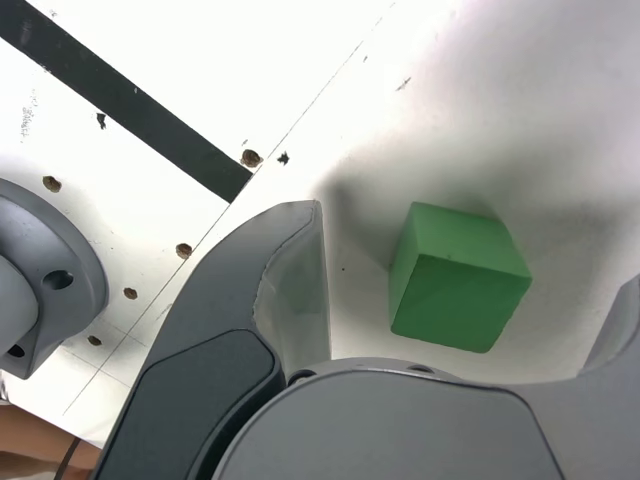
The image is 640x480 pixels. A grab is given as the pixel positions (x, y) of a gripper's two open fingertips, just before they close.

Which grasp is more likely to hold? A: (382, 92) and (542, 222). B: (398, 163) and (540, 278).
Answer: B

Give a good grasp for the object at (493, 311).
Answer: [[371, 322], [447, 155]]

